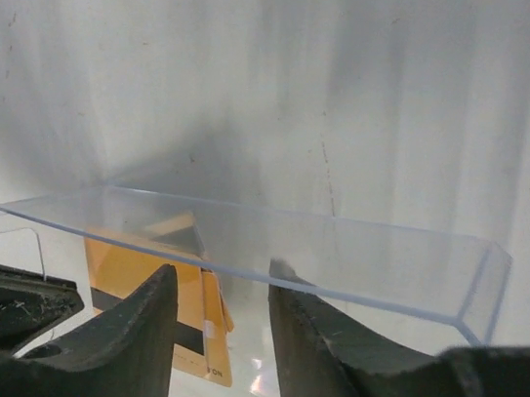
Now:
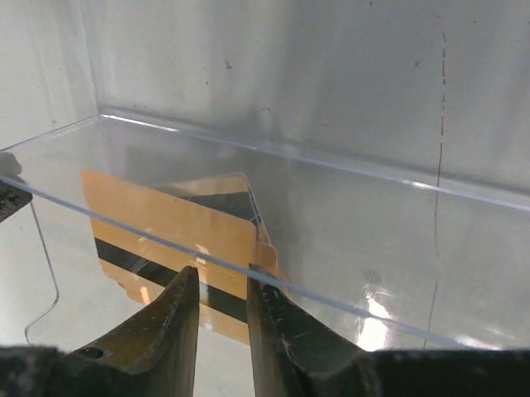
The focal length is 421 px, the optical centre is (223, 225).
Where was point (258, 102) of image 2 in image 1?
[213, 182]
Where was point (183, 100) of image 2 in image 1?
[159, 185]
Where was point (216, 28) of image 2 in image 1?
[183, 136]
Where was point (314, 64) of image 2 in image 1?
[248, 155]
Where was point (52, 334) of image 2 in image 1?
out of view
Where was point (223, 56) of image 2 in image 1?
[188, 153]
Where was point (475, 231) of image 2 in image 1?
[362, 254]
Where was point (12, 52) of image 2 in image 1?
[22, 159]
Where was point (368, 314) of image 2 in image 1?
hidden
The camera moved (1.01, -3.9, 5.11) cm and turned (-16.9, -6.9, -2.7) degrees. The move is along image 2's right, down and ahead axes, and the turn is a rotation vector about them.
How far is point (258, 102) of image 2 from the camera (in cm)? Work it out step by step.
Same point in image 1: (213, 182)
Lens distortion: small
Without the rotation = (213, 182) rotated by (16.9, 6.9, 2.7) degrees = (271, 49)
Parallax in y = 49 - 102 = -53 px
Pixels from centre = 49 - 225 = -176 px
Depth = (focal length × move down - pixels from centre × move ahead) / parallax = (421 × (-3.9) - (-176) × 5.11) / (-53) = (-1641.9 - (-899.36)) / (-53) = -742.54 / (-53) = 14.0 cm
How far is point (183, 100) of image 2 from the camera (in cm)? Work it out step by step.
Same point in image 1: (159, 185)
Lens distortion: small
Without the rotation = (159, 185) rotated by (16.9, 6.9, 2.7) degrees = (213, 51)
Parallax in y = 51 - 100 = -49 px
Pixels from centre = 51 - 225 = -174 px
Depth = (focal length × move down - pixels from centre × move ahead) / parallax = (421 × (-3.9) - (-174) × 5.11) / (-49) = (-1641.9 - (-889.14)) / (-49) = -752.76 / (-49) = 15.4 cm
